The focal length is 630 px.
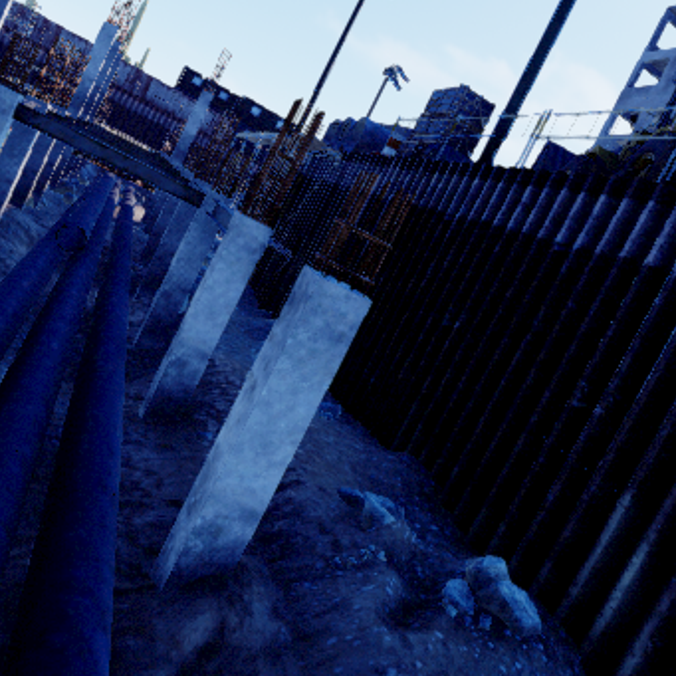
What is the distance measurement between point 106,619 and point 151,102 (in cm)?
5886

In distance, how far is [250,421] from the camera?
625 cm

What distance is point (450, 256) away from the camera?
13024mm

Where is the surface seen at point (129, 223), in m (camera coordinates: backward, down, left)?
(-24.82, -4.56, 8.12)

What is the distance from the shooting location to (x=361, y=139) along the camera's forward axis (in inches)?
910

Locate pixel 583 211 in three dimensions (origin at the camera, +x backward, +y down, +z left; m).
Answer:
(-10.03, -2.07, -3.98)

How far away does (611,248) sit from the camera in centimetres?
919

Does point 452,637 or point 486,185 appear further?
point 486,185

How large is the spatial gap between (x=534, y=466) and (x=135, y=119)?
54.2m

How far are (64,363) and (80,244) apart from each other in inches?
293

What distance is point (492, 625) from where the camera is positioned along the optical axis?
6931 mm

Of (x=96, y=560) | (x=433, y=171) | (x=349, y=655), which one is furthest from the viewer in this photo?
(x=433, y=171)

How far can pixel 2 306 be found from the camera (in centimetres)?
968

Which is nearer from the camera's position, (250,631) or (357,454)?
(250,631)

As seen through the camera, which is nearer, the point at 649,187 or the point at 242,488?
the point at 242,488

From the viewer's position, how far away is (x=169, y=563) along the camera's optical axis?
662 cm

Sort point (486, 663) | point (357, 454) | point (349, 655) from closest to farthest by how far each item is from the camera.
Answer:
point (349, 655) < point (486, 663) < point (357, 454)

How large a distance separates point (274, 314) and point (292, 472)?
43.7 feet

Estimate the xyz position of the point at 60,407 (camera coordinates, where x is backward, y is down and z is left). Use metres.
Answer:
(-11.16, 1.16, 4.77)

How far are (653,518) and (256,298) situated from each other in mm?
19437

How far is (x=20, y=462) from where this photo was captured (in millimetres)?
6182

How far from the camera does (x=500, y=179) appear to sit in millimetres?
12677

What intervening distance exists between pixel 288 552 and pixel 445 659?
7.76 ft
